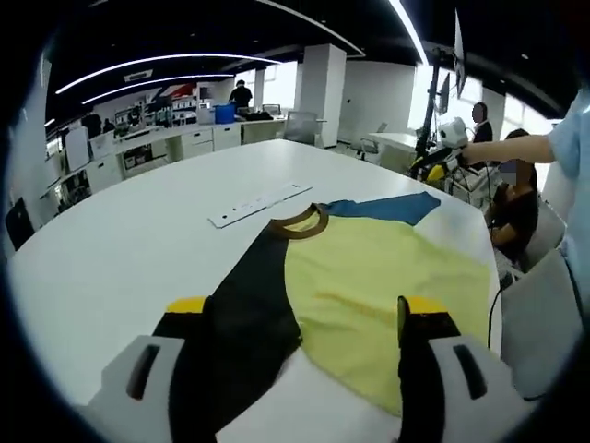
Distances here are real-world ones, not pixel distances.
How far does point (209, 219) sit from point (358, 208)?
13.29 inches

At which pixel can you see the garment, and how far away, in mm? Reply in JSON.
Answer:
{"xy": [370, 277], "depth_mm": 277}

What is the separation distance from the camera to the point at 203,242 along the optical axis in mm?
320

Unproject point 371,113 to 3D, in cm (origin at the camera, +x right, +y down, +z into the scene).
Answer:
(174.9, -263.2, 430.6)

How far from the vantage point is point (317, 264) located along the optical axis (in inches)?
11.64

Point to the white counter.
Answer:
[120, 249]

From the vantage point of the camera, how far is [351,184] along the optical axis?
599mm

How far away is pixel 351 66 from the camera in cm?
400.3

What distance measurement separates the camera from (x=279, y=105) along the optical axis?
13.449ft

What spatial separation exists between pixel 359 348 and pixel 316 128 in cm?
298.7

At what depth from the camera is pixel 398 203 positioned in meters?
0.510

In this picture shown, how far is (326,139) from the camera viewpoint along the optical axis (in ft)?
14.378

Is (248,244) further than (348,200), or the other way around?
(348,200)

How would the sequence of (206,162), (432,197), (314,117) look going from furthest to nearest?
(314,117), (206,162), (432,197)

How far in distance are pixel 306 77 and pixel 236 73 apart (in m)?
3.649

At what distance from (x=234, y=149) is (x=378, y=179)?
0.688 meters

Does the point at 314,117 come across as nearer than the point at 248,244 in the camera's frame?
No

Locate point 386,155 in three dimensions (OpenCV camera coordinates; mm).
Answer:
(1074, -789, 2285)

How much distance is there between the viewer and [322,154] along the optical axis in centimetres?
89.6
